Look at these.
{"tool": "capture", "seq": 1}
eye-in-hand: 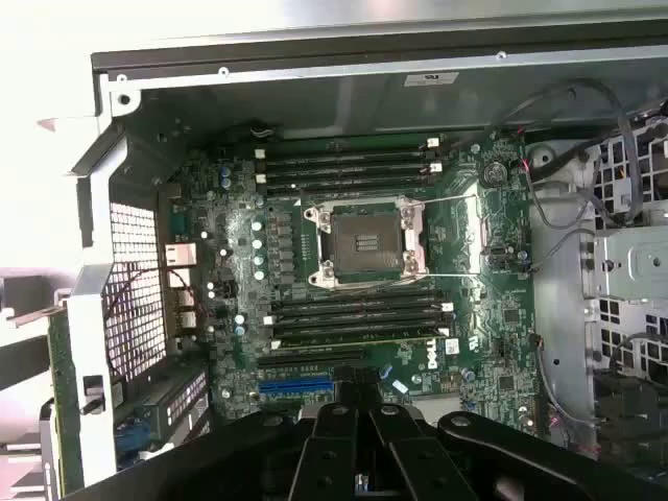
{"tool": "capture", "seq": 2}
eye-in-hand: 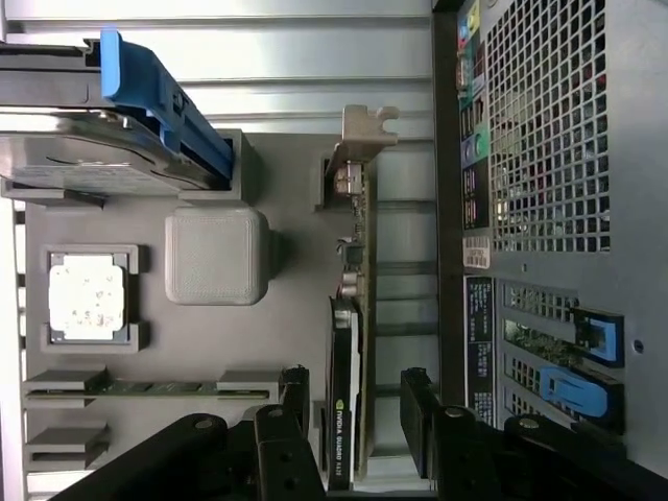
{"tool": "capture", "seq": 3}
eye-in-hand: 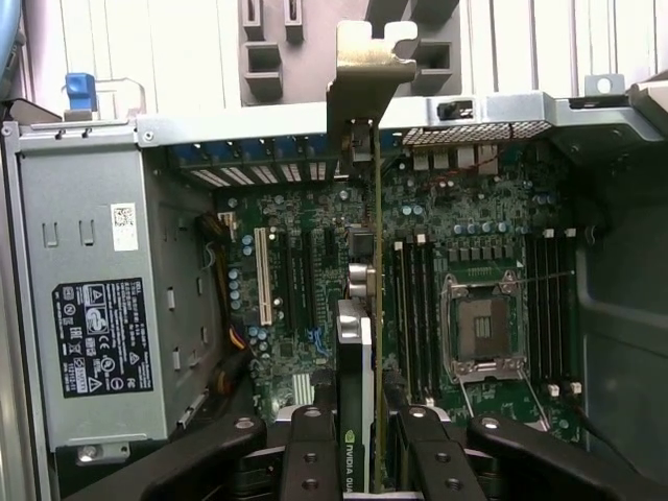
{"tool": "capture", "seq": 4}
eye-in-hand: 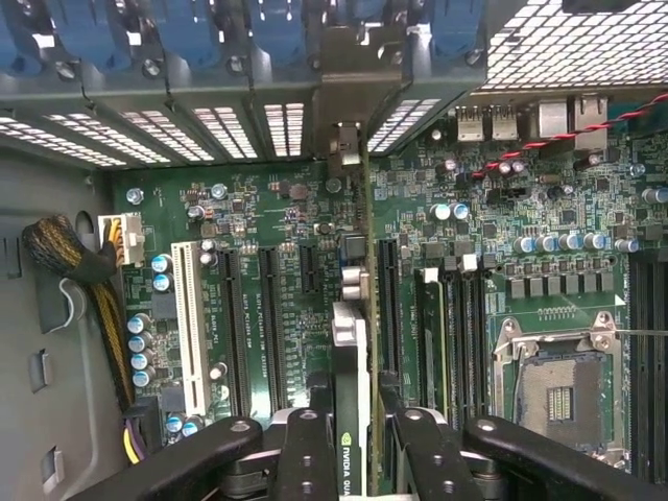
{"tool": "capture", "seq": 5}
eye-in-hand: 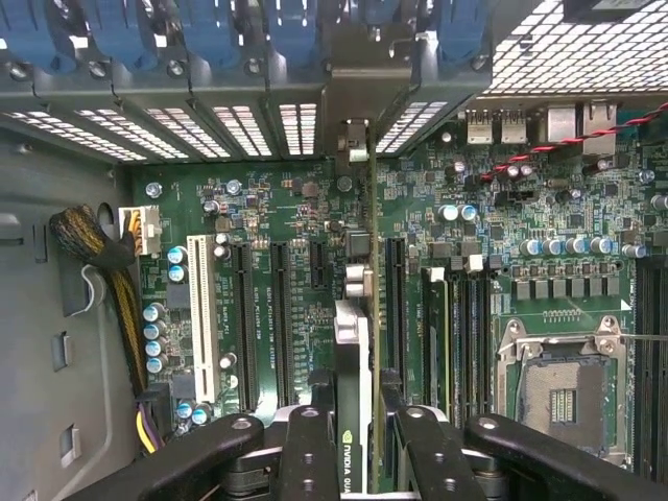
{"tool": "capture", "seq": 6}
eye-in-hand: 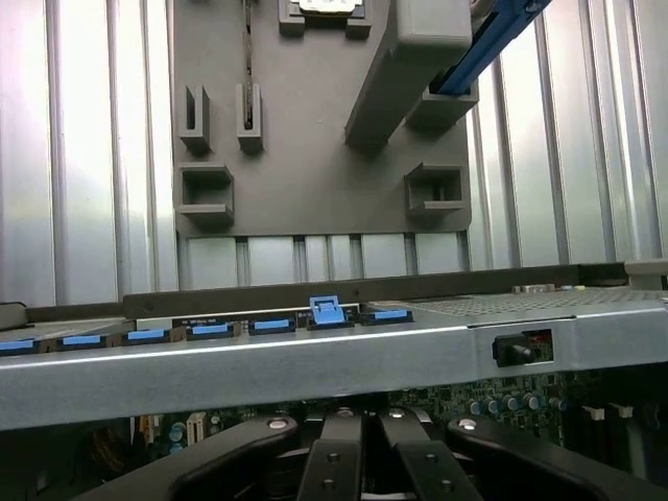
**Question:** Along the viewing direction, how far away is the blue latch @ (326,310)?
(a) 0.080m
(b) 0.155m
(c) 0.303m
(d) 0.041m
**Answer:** b

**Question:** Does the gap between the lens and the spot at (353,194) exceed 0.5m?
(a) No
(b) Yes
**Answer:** a

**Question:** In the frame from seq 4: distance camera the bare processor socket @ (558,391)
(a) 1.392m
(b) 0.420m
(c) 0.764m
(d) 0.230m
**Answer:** d

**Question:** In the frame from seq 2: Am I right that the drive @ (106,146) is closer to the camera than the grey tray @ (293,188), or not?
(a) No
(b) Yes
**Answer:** b

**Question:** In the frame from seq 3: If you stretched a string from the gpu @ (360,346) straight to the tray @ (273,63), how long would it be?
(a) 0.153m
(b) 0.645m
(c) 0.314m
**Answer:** c

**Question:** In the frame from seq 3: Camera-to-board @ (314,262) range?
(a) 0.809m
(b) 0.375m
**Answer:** b

